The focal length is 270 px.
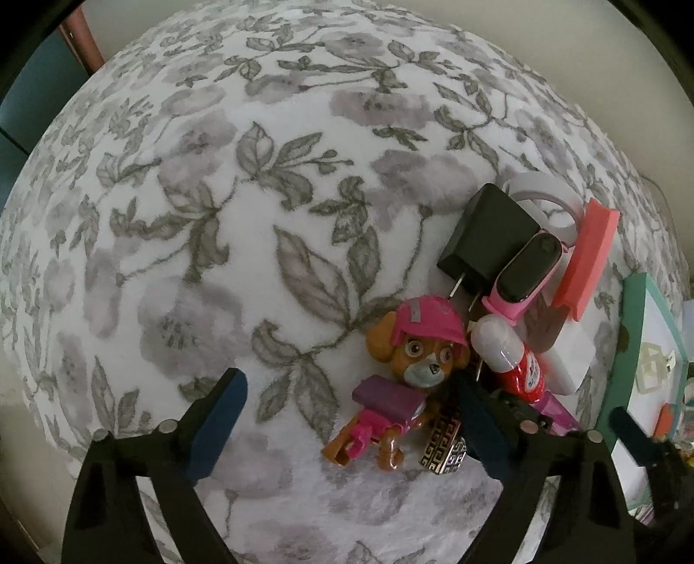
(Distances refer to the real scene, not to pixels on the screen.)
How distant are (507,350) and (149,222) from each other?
0.21 metres

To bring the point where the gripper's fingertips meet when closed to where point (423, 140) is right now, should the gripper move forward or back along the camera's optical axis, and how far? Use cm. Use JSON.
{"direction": "forward", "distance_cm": 2.3}

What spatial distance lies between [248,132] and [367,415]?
0.18 meters

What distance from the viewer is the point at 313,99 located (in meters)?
0.15

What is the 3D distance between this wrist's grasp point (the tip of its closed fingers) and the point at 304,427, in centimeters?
3.8

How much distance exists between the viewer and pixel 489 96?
0.17 metres

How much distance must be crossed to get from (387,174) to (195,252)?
12.1 cm

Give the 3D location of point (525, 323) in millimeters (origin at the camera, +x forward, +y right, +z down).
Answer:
(138, 111, 16)

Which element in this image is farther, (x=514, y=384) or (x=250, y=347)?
(x=250, y=347)

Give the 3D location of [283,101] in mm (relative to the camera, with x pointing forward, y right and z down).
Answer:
(154, -46, -145)

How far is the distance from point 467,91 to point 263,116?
0.591 ft

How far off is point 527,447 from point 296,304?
0.383 feet

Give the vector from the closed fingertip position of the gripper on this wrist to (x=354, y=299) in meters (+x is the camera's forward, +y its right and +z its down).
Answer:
(0.004, 0.005, -0.034)

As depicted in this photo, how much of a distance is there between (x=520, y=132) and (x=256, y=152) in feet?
0.72

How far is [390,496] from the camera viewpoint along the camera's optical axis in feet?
0.39

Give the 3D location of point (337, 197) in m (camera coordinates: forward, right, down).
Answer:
(0.143, -0.005, -0.057)

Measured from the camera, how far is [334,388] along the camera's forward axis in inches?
5.00

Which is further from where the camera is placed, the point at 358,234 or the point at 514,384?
the point at 358,234

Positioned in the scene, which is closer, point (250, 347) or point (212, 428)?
point (212, 428)

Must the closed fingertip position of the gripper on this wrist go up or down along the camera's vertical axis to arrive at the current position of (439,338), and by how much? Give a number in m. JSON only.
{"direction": "up", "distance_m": 0.019}

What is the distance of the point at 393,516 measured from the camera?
0.381ft

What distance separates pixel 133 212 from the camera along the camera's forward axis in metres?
0.13

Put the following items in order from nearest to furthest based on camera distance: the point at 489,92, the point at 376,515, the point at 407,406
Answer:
1. the point at 407,406
2. the point at 376,515
3. the point at 489,92

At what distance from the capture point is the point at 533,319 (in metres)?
0.14

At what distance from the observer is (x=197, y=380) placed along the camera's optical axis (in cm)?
12.2

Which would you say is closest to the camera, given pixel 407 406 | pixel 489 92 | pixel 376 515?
pixel 407 406

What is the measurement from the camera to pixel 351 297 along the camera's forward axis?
135mm
